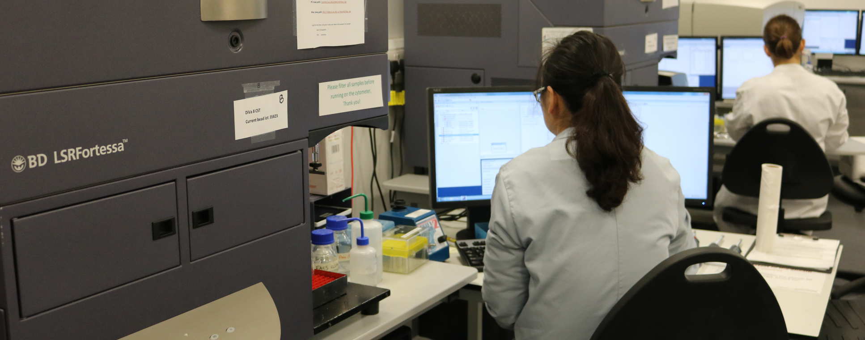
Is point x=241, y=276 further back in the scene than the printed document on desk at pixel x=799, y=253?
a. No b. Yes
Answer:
a.
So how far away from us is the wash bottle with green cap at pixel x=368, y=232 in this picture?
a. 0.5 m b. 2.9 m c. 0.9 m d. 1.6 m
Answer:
b.
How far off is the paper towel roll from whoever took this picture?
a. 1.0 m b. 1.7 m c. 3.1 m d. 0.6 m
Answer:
c.
